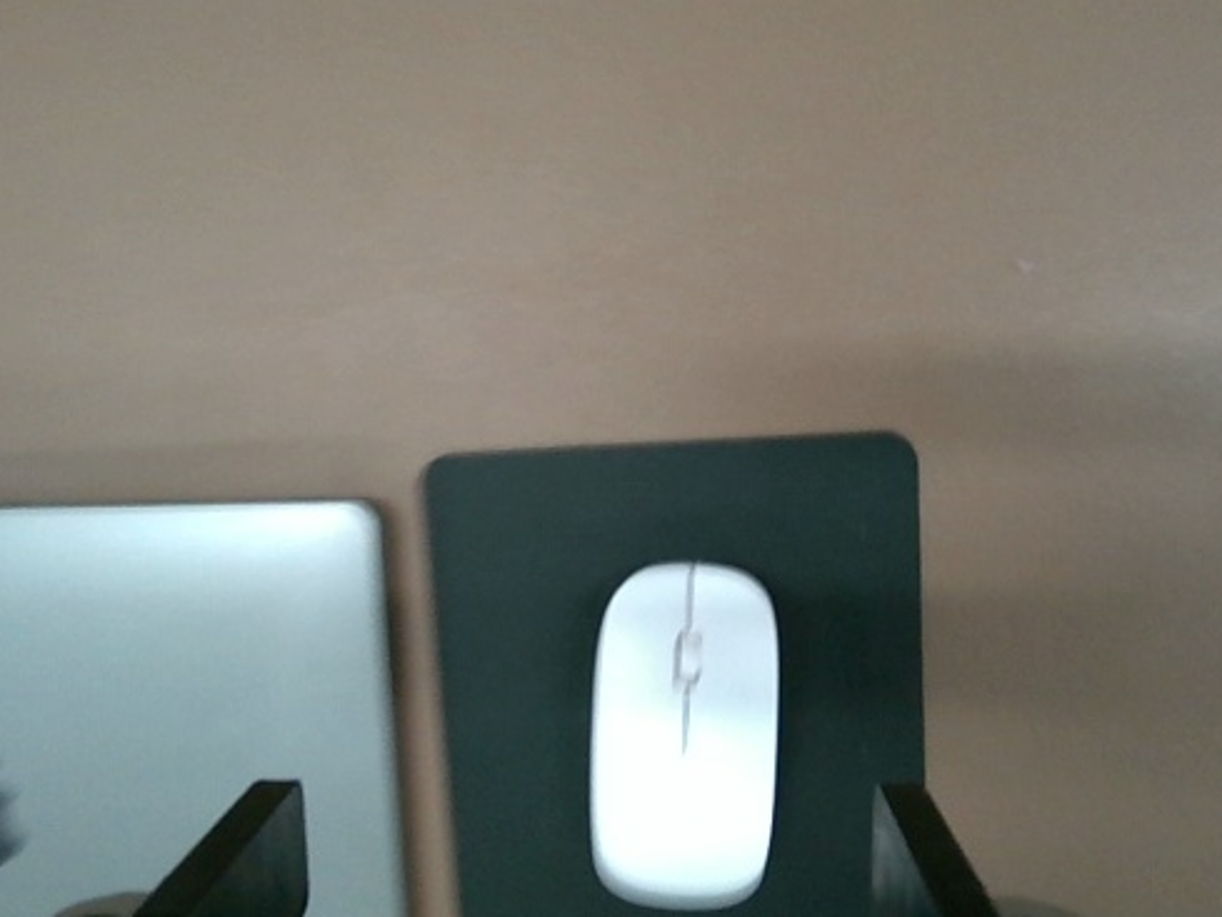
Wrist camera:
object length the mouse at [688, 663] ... 0.119 m
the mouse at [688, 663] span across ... 0.059 m
